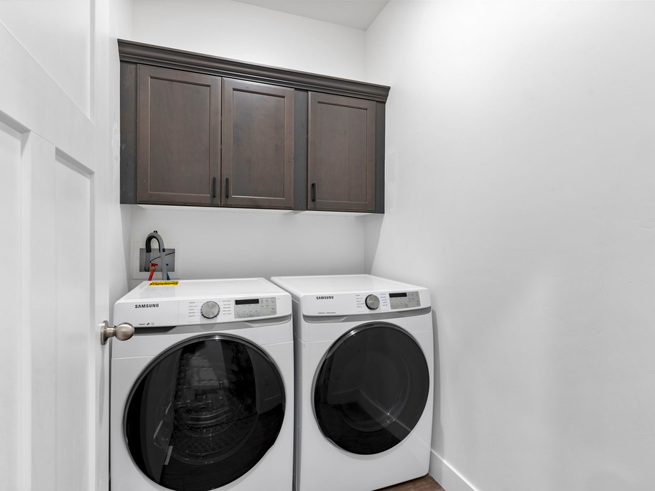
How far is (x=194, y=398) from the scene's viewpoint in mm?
1375

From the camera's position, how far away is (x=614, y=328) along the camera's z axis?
99 centimetres

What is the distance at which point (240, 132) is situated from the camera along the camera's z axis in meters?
1.90

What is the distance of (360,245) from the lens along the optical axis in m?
2.53

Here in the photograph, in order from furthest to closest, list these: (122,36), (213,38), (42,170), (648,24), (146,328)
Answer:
(213,38) > (122,36) > (146,328) > (648,24) > (42,170)

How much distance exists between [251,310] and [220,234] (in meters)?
0.88

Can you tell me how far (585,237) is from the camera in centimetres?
106

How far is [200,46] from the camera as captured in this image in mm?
2110

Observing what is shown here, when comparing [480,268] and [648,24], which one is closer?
[648,24]

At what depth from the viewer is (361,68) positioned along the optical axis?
251cm

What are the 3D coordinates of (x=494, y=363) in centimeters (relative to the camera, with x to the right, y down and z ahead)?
(66, 47, 140)

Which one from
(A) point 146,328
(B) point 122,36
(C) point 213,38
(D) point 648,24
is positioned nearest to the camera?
(D) point 648,24

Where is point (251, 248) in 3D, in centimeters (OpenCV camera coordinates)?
(-48, 2, 224)

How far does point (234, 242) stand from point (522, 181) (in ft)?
5.25

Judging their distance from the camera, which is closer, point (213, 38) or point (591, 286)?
point (591, 286)

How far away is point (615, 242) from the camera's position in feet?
3.25

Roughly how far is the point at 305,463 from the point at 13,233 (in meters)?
1.48

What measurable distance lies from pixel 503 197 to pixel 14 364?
144 centimetres

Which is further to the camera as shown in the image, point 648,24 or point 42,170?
point 648,24

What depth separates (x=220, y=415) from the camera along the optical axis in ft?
4.61

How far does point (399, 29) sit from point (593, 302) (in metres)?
1.79

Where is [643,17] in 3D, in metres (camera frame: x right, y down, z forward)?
(0.82, -0.59, 0.92)

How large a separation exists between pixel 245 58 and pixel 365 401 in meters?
2.08
